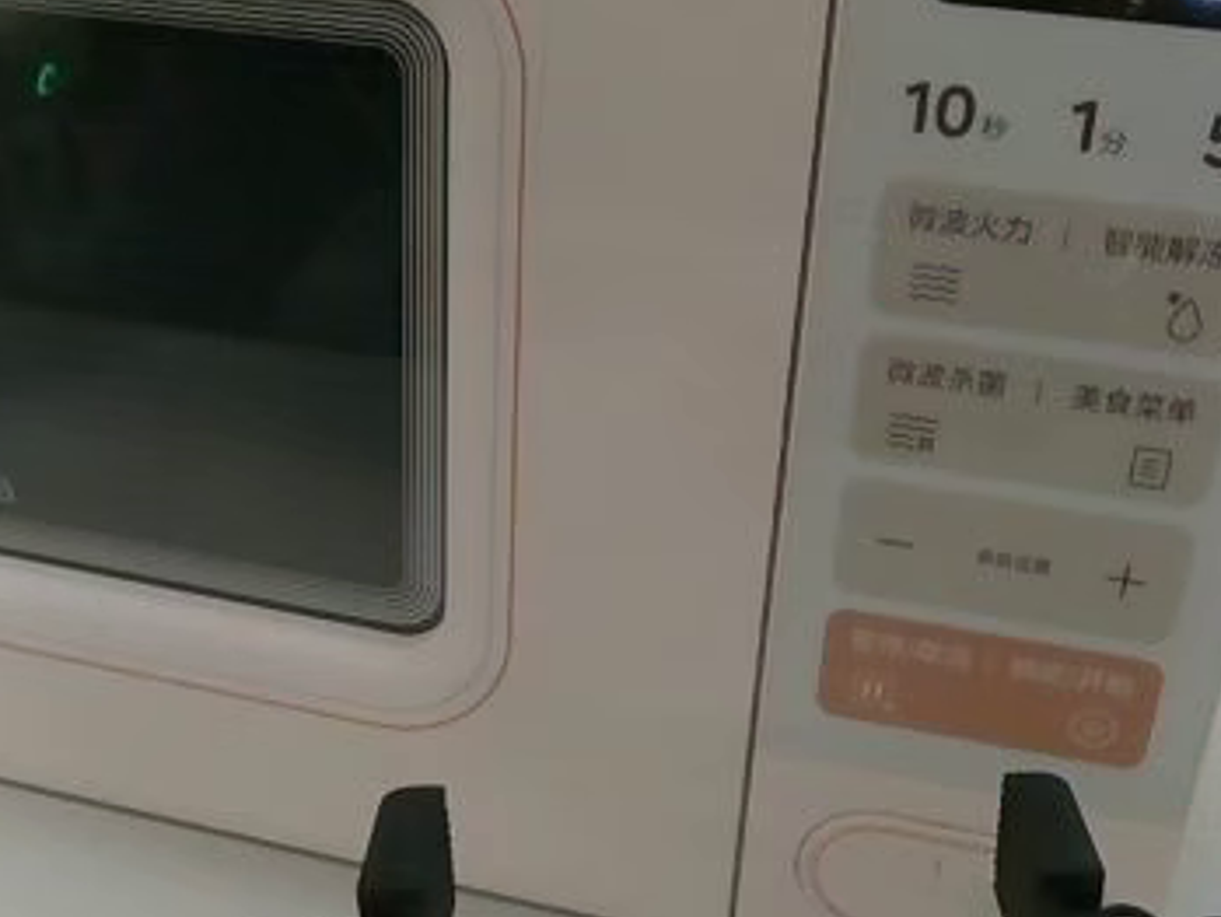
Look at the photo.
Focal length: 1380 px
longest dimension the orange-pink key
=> 5.9cm
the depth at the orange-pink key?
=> 24.6cm
